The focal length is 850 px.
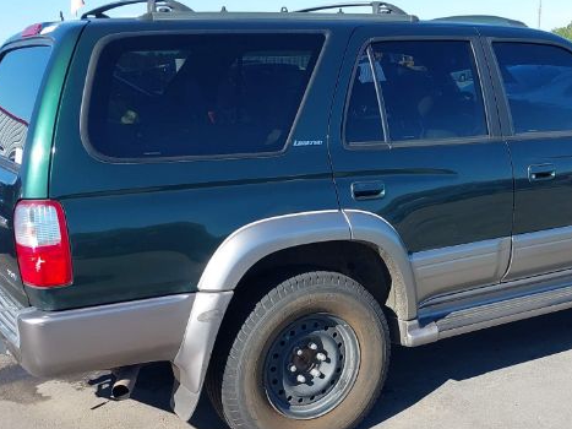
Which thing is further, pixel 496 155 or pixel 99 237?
pixel 496 155

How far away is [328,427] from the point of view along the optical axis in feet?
13.4

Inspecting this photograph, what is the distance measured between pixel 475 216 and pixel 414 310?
597 millimetres

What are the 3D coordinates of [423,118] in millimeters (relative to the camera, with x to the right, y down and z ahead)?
(708, -497, 4368)

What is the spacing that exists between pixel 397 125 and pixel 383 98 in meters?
0.15

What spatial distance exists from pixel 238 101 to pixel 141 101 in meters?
0.45

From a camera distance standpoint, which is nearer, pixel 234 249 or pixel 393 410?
pixel 234 249

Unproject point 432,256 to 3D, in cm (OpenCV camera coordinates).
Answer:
(75, 21, 428)

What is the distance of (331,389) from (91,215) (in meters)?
1.47

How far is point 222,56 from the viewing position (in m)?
3.95

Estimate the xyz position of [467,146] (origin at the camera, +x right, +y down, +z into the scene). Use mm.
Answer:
(948, -357, 4401)

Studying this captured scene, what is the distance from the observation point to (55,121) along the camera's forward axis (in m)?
3.54

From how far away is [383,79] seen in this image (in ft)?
14.1

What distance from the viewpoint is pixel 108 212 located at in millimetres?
3530

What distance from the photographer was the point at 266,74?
4.04 metres

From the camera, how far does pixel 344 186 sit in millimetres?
4015

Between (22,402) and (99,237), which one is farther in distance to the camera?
(22,402)

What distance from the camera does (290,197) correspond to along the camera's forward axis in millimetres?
3880

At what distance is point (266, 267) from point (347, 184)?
0.55 meters

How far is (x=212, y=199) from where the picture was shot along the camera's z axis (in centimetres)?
371

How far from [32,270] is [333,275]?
136 centimetres
